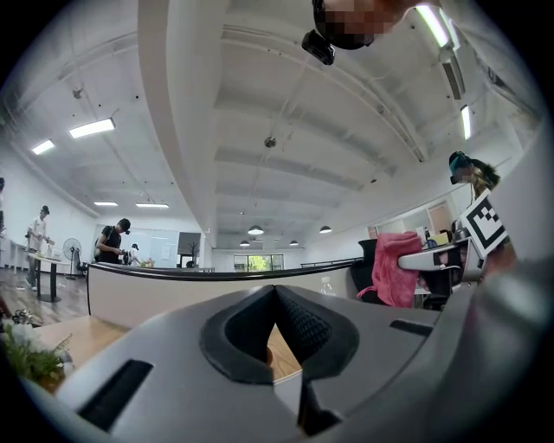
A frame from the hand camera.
**Question:** I want to know how far the spot at 190,161 is from the camera.
**Answer:** 1.5 m.

**Question:** For the spot at 248,111 and the spot at 250,229, which is farther from the camera?
**Answer:** The spot at 250,229.

**Question:** Tell me the distance from the viewpoint to the spot at 260,112.
**Answer:** 2.0 m.

**Question:** Camera-to-spot at 315,222 range?
**Answer:** 6.5 m.

